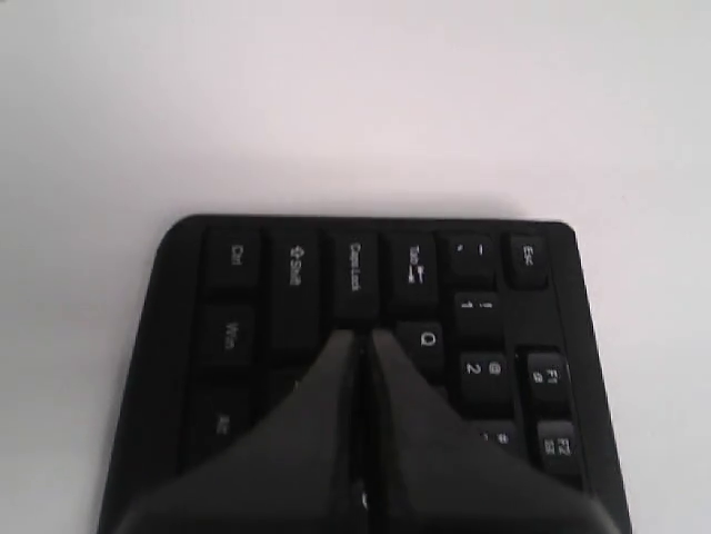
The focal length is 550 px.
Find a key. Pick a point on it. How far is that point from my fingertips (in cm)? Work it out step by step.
Where the fingertips would meet: at (361, 398), depth ≈ 12.0 cm
Key: at (357, 288), depth ≈ 16.9 cm
Forward = object depth - fingertip depth = 16.9 - 12.0 = 4.9 cm
Right of the fingertips ≈ -0.1 cm
Down from the fingertips ≈ -2.0 cm
Total distance = √(forward² + right² + down²) = √(4.9² + (-0.1)² + (-2.0)²) = 5.3 cm
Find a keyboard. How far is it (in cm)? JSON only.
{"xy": [482, 300], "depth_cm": 17.1}
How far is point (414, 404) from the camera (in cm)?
8.4
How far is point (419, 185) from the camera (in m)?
0.210
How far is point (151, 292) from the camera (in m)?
0.170
